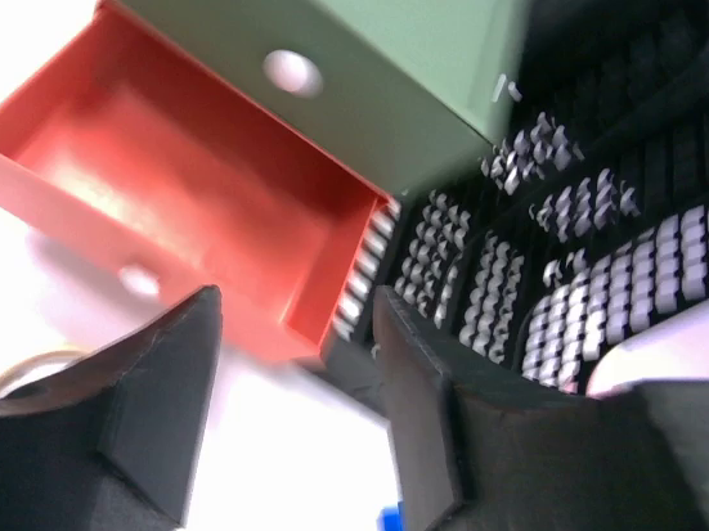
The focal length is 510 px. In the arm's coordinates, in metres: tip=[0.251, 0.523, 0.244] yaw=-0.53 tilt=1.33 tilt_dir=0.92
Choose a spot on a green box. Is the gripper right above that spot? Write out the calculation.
Green box: at (367, 19)
Spot straight below the gripper: (153, 388)
Offset right in the image: about 0.035 m
Offset up in the image: about 0.133 m
Image right, in the arm's axes = (cos(yaw), sin(yaw)) = (cos(-0.53), sin(-0.53)) = (0.863, -0.506)
Image up, in the arm's axes = (-sin(yaw), cos(yaw)) = (0.506, 0.863)
Move = offset right * image right + offset up * image up = 0.035 * (0.863, -0.506) + 0.133 * (0.506, 0.863) = (0.098, 0.097) m
New position = tip + move = (0.251, 0.523) + (0.098, 0.097) = (0.349, 0.620) m
Distance to move = sqrt(0.098^2 + 0.097^2) = 0.138 m
Lined up (within 0.02 m)? 0.138 >= 0.02, so no
